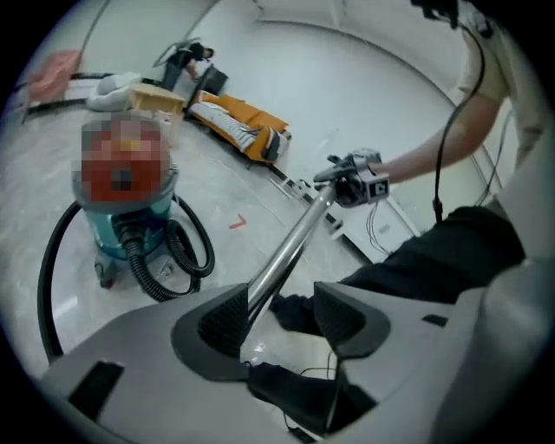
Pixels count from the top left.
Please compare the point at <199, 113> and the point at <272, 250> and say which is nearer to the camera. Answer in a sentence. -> The point at <272, 250> is closer to the camera.
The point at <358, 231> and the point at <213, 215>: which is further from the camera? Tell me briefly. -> The point at <358, 231>, I'd say.
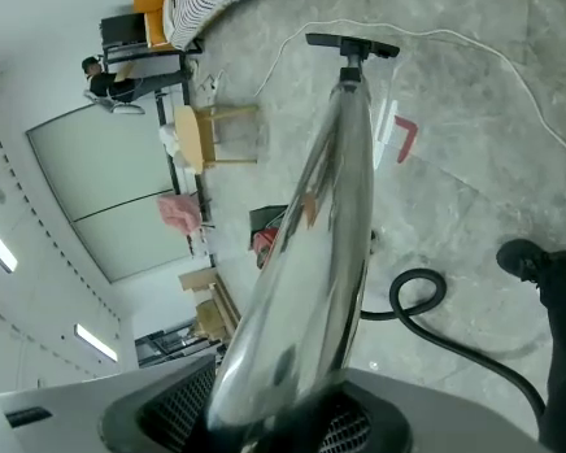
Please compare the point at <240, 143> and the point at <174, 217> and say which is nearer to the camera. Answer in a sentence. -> The point at <240, 143> is closer to the camera.
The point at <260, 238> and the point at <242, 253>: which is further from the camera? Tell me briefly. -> The point at <242, 253>, I'd say.
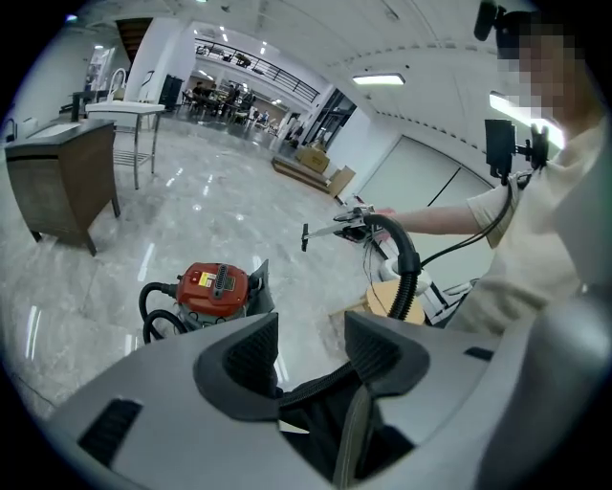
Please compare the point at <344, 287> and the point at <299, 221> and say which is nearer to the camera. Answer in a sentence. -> The point at <344, 287> is closer to the camera.
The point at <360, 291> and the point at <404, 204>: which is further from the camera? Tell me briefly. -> The point at <404, 204>, I'd say.
